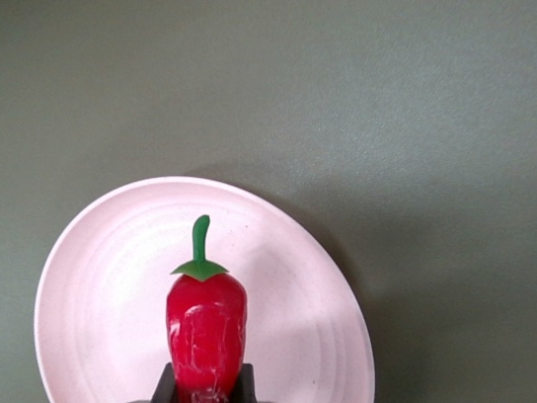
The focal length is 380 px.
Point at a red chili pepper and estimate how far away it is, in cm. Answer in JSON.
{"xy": [205, 321], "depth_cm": 12.9}
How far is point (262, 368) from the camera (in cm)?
21.5
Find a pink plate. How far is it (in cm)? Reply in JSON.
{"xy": [107, 281], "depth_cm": 23.3}
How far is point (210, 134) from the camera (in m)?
0.21
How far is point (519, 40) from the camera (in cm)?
16.3
